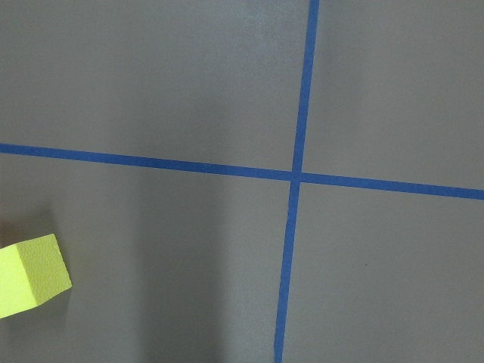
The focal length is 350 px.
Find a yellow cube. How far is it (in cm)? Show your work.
Position in the image: (30, 276)
Edges: (17, 242), (38, 306)
Apparent size = √((38 - 17)² + (306 - 242)²) = 67 px
True size ≈ 6.1 cm
Distance = focal length × true size / apparent size = 350 × 6.1 / 67 = 31.9 cm
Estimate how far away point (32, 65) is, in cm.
37.2
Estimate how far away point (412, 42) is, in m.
0.358
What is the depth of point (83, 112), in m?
0.371
